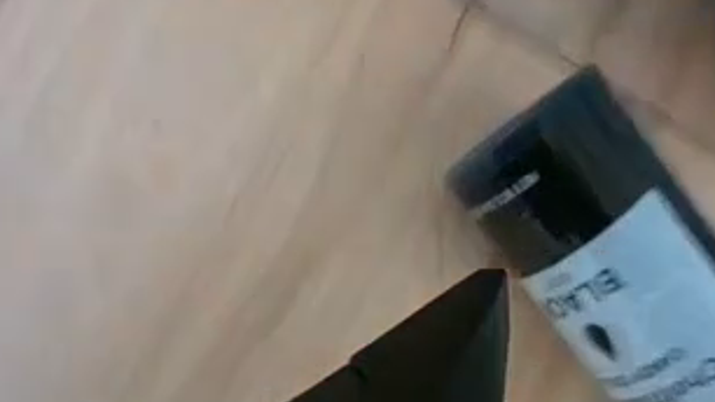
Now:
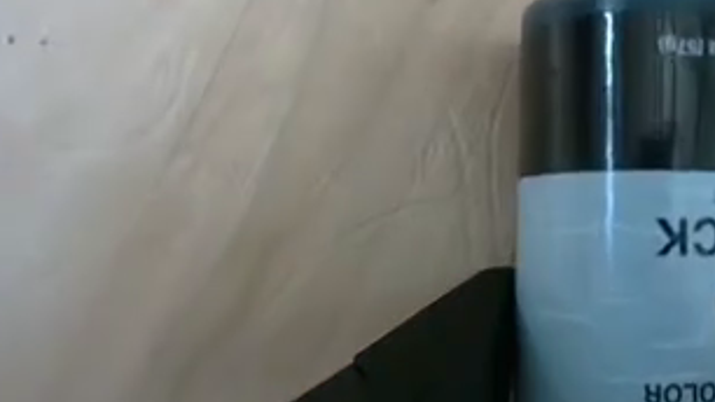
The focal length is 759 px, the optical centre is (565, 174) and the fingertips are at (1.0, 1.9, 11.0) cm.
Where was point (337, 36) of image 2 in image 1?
[356, 119]
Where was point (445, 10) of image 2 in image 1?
[435, 102]
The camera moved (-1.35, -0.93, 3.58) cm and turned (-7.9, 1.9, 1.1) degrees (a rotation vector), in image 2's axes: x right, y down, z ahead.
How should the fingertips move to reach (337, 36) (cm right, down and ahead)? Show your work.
In image 1: (356, 119)
Lens distortion: small, but the parallax is too slight for a reliable depth
Depth by eye: about 9.2 cm
Right of the camera = (x - centre x) * depth / focal length = (337 - 565) * 9.2 / 759 = -2.8 cm
Down from the camera = (y - centre y) * depth / focal length = (36 - 174) * 9.2 / 759 = -1.7 cm
From the fingertips = (right, down, depth) - fingertips = (-2.8, -1.7, 9.2) - (1.0, 1.9, 11.0) = (-3.8, -3.6, -1.8) cm
If I closed now, would that point be between the fingertips? no
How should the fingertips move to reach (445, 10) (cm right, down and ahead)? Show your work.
In image 1: (435, 102)
Lens distortion: small
Corrected for the turn = (435, 102) rotated by (7.9, -1.9, -1.1) degrees = (403, -4)
Shift in x = 403 - 445 = -42 px
Pixels from centre = 403 - 565 = -162 px
Depth = (focal length * move right - pixels from centre * move ahead) / shift = (759 * (-1.35) - (-162) * 3.58) / (-42) = (-1024.65 - (-579.96)) / (-42) = -444.69 / (-42) = 10.6 cm
Right of the camera = (x - centre x) * depth / focal length = (445 - 565) * 10.6 / 759 = -1.7 cm
Down from the camera = (y - centre y) * depth / focal length = (10 - 174) * 10.6 / 759 = -2.3 cm
From the fingertips = (right, down, depth) - fingertips = (-1.7, -2.3, 10.6) - (1.0, 1.9, 11.0) = (-2.7, -4.2, -0.4) cm
If I closed now, would that point be between the fingertips? no
